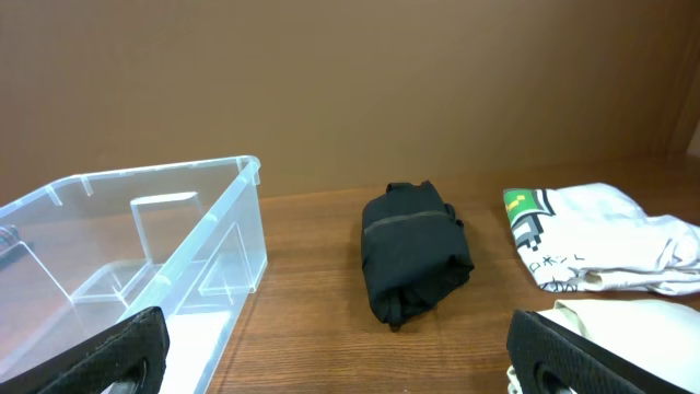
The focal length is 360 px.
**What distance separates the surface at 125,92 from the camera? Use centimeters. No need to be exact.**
57 centimeters

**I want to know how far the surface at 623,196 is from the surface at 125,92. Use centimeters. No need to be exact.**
73 centimeters

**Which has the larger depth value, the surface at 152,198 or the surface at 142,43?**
the surface at 142,43

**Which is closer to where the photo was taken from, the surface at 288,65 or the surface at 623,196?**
the surface at 623,196

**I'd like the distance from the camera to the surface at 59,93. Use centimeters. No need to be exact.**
57 centimeters

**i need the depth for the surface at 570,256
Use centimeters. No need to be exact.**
35 centimeters

